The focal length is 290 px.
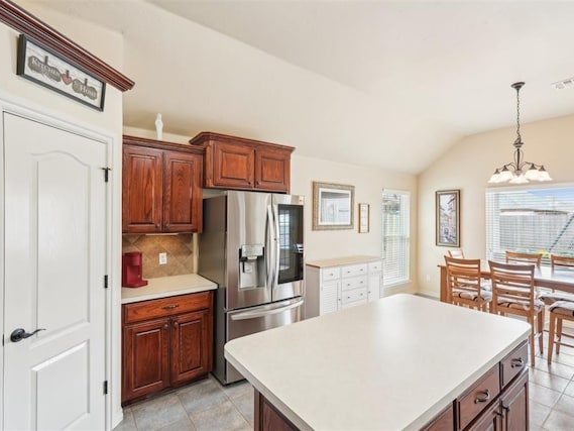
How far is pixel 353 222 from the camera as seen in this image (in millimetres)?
4900

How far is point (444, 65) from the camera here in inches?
108

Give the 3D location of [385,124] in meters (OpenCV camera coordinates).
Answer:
(1.48, -1.35, 4.17)

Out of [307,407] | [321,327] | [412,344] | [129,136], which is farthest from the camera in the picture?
[129,136]

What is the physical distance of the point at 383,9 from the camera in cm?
202

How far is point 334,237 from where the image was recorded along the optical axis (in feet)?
15.2

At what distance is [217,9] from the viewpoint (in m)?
2.10

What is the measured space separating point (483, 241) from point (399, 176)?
6.15 ft

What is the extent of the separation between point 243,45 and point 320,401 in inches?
104

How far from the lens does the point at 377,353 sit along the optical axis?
1226 millimetres

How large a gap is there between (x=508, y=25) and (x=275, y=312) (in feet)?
10.6

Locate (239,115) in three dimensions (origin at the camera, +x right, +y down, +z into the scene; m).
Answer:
(-0.53, -1.14, 3.28)

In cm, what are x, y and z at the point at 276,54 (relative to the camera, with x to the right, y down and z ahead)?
(-9, -147, 261)

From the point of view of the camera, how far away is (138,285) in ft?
9.02

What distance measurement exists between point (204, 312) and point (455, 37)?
130 inches

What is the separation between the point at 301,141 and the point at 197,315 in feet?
8.42

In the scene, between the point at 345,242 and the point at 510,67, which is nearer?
the point at 510,67

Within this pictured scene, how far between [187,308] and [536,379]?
341cm

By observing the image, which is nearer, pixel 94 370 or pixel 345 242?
pixel 94 370

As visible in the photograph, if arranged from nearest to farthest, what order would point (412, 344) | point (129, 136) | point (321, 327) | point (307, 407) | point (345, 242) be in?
1. point (307, 407)
2. point (412, 344)
3. point (321, 327)
4. point (129, 136)
5. point (345, 242)

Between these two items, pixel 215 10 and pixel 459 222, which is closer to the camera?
pixel 215 10

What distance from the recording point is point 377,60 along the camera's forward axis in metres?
2.67

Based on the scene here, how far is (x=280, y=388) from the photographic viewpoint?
99 centimetres
